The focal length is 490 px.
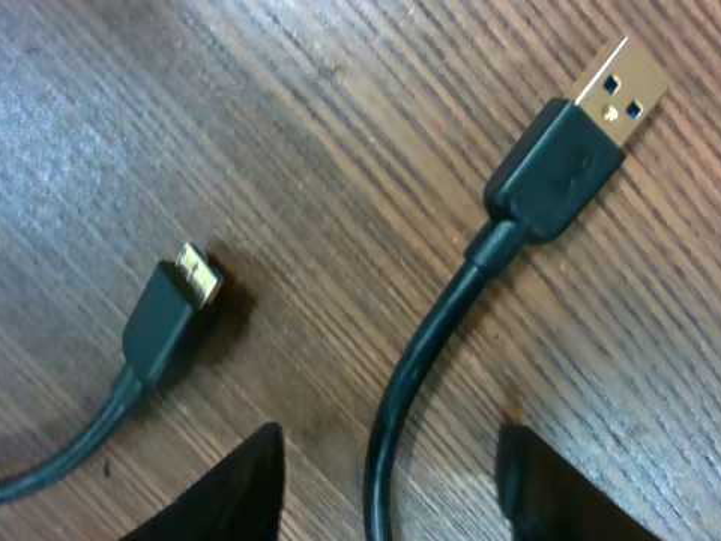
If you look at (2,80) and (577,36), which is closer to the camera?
(577,36)

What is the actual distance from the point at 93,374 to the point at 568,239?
0.10 metres

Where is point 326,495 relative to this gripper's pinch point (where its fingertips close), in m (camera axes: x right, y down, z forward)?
(-0.014, 0.014, 0.011)

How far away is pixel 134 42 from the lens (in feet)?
0.30

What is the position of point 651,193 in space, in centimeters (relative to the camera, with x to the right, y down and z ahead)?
(5.0, -1.3, 8.0)

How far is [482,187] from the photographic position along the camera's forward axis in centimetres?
8.6

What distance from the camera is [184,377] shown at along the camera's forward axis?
0.348 ft

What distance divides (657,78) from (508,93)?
0.078 ft

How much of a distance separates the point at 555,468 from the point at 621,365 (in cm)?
2.8

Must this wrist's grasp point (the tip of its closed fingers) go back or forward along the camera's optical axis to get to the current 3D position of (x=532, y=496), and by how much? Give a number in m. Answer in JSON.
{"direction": "back", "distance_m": 0.020}

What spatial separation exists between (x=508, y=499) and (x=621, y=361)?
0.110 ft

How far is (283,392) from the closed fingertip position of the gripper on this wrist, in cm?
2.6

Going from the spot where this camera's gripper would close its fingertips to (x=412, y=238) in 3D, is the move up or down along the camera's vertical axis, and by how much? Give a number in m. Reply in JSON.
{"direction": "up", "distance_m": 0.041}

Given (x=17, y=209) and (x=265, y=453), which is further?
(x=17, y=209)

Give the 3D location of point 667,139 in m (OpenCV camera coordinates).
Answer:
(0.052, -0.022, 0.078)

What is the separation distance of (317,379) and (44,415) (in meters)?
0.07

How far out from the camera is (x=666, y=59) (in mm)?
75

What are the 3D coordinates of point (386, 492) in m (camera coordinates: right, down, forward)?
(0.006, 0.045, 0.100)

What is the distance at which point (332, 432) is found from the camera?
4.02 inches

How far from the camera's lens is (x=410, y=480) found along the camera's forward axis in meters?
0.10

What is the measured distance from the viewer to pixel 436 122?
8.5 cm

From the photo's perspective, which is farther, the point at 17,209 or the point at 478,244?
the point at 17,209

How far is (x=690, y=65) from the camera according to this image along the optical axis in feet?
0.25

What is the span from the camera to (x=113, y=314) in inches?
4.17
